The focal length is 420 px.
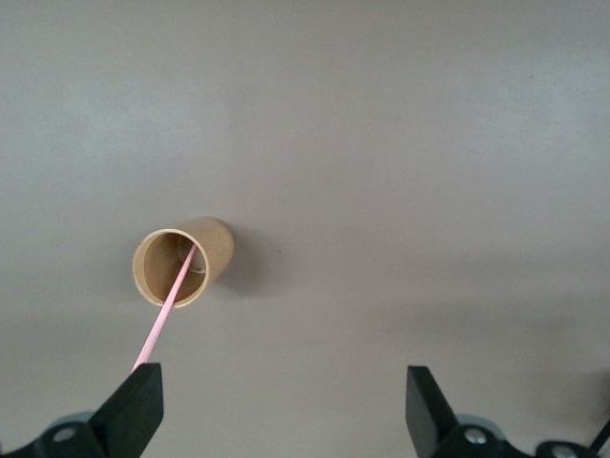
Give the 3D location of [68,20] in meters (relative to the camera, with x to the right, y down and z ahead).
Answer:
(-0.285, -0.251, 0.501)

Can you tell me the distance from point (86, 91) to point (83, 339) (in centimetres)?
32.3

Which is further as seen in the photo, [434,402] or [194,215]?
[194,215]

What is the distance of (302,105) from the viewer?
1.677ft

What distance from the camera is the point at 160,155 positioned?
1.721 ft

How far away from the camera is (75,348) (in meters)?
0.569

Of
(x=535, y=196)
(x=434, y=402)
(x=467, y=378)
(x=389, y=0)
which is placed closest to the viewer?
(x=434, y=402)

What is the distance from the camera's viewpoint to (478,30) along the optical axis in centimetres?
49.2

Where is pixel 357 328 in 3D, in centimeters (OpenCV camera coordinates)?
(7.0, 13.3, 55.6)

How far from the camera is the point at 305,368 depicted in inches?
22.29

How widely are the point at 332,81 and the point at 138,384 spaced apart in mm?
446

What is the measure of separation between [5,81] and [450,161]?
56.0 centimetres

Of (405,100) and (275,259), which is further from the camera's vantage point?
(275,259)

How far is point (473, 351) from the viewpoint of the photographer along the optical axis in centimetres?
55.6

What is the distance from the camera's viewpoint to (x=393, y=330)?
1.820 feet

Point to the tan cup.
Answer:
[190, 259]

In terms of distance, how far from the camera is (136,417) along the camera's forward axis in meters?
0.130

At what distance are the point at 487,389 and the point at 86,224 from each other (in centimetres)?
58.0
